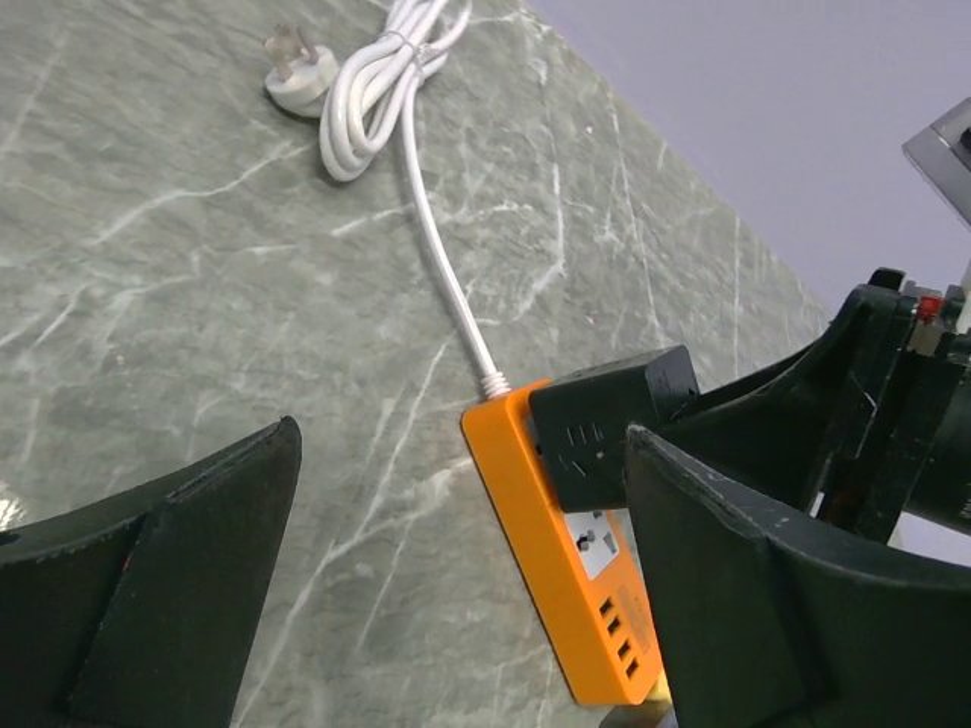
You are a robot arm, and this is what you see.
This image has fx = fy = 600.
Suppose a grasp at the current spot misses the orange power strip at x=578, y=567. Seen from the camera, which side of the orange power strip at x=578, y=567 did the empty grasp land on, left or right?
left
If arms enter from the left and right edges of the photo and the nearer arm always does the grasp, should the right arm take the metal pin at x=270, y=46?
no
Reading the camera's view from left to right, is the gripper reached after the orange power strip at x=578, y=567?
no
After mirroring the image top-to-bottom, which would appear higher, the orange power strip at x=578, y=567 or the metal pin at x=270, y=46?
the orange power strip
